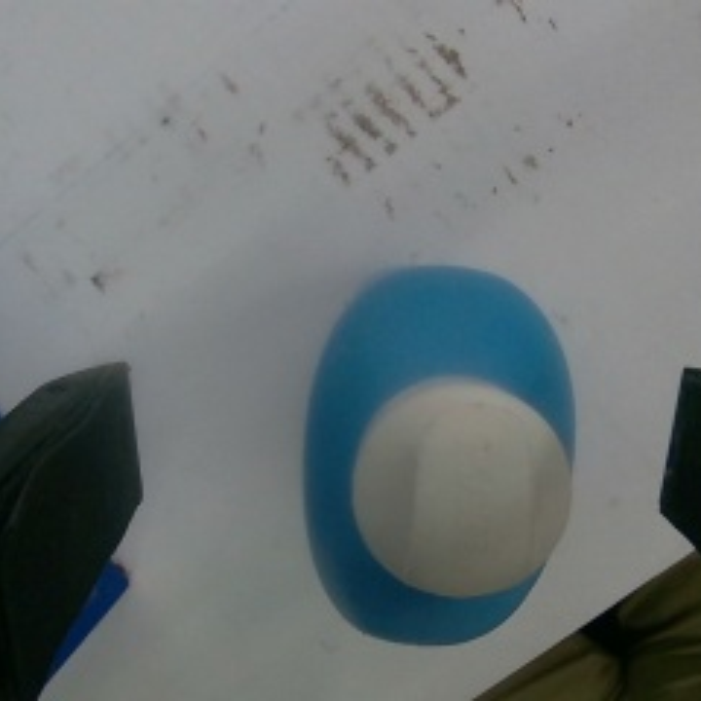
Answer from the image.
The camera is separated from the white cap at column 462, row 474 by 8.9cm.
A grasp on the white cap at column 462, row 474 requires a jaw opening of about 3.2cm.
